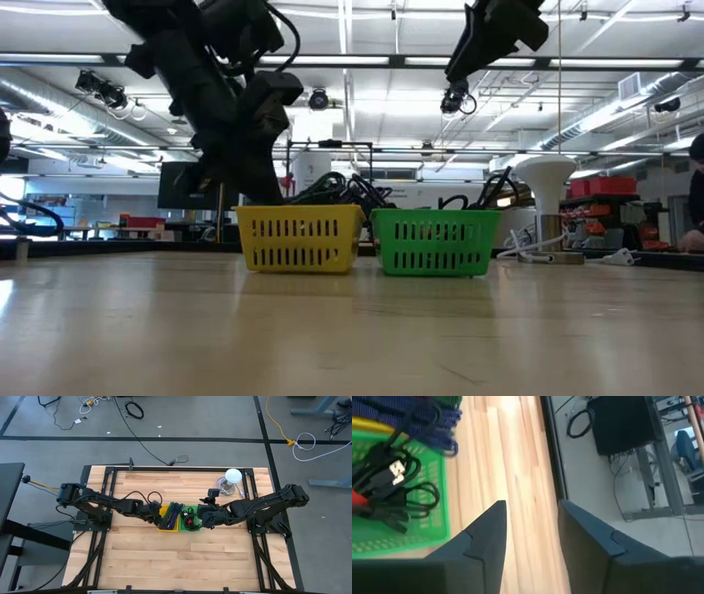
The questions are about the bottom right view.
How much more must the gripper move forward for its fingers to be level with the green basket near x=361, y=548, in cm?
7.9 centimetres
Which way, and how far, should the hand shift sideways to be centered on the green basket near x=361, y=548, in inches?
5.8 inches left
